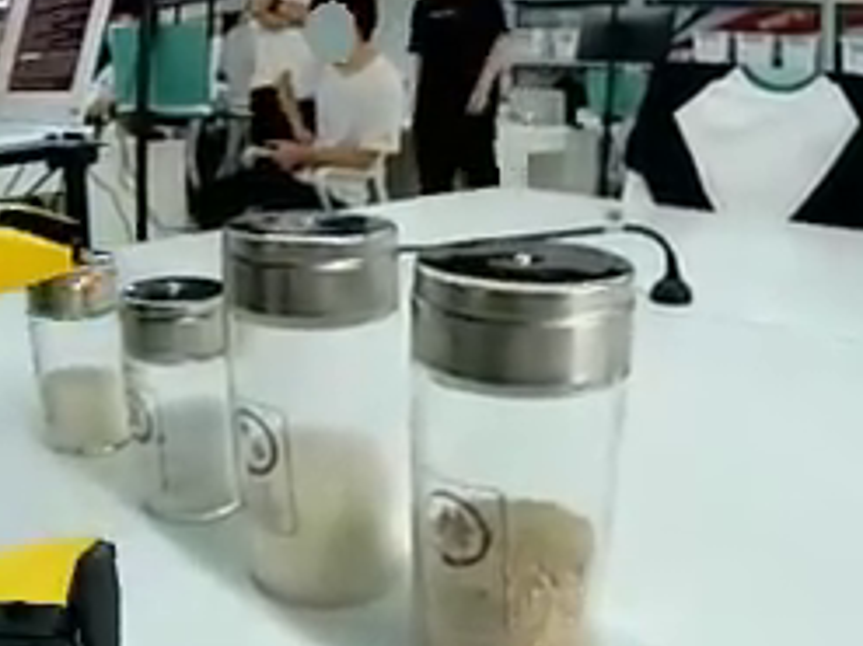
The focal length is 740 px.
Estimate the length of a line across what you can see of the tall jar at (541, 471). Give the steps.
Physical size ~ 4.8 cm
Edge pixels: (414, 471), (616, 471)
Size in pixels = 616 - 414 = 202 px
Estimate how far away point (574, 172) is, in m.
4.32
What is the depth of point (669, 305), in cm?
59.2
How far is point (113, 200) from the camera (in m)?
2.05
